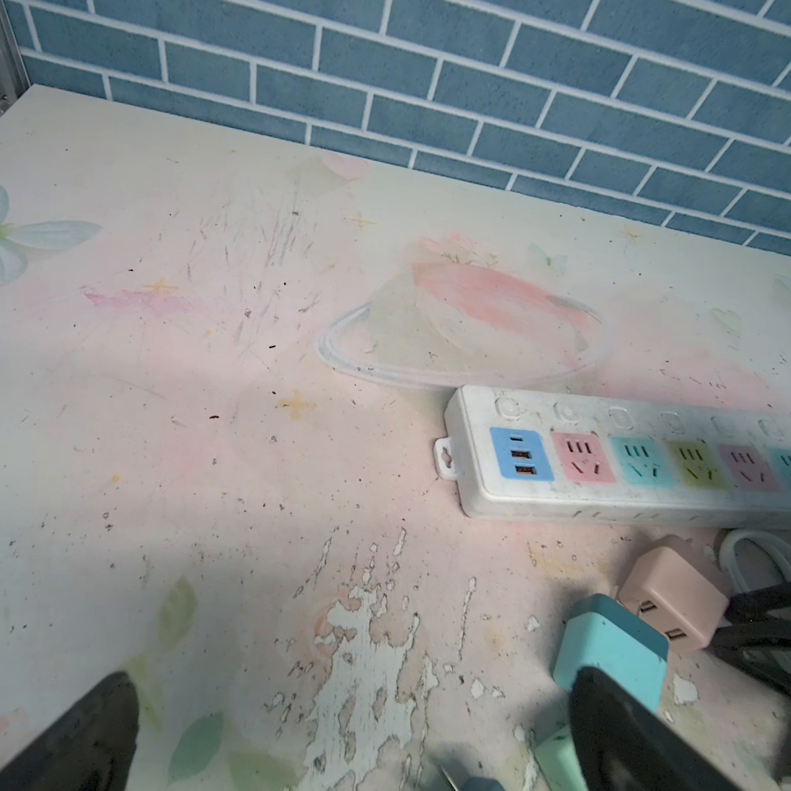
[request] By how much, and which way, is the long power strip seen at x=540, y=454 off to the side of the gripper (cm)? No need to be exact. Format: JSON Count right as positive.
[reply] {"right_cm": 12}
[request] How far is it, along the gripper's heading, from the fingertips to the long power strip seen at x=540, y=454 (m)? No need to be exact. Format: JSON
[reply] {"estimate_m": 0.17}
